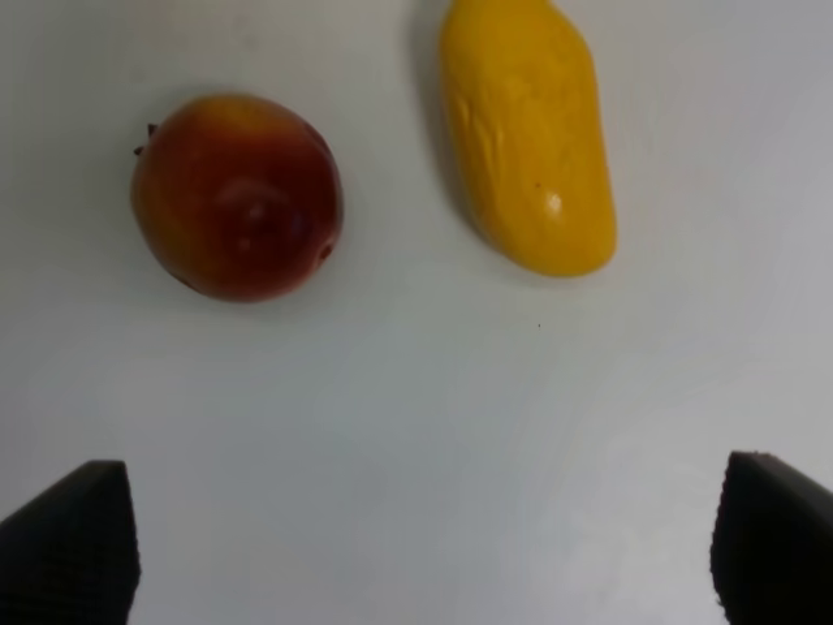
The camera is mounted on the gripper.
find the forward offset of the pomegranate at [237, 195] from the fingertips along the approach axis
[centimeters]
17.5 cm

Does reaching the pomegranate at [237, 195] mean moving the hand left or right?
left

